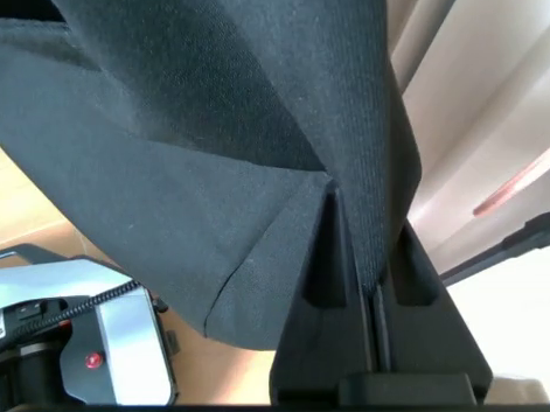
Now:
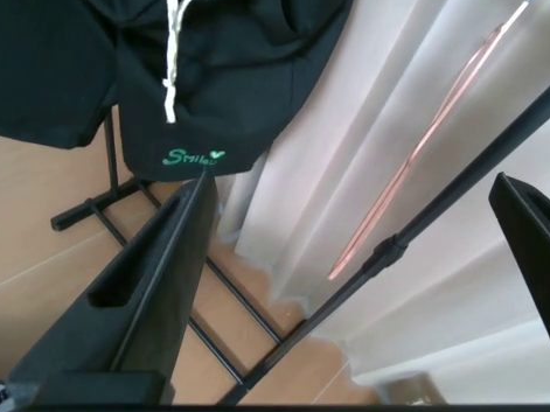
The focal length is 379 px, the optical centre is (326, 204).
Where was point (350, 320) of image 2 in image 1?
[458, 299]
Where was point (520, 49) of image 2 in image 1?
out of view
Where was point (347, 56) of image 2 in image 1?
out of view
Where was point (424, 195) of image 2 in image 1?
out of view
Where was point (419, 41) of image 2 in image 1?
out of view
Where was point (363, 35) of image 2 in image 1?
out of view
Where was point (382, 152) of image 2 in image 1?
out of view
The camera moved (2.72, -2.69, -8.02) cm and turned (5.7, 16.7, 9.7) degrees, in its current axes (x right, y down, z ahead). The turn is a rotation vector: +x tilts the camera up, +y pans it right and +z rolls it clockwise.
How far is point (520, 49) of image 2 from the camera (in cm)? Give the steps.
In image 1: out of view, so can't triangulate
Depth by eye ≈ 47.1 cm
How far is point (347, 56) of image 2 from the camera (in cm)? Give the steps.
In image 1: out of view, so can't triangulate
Depth by eye ≈ 69.2 cm
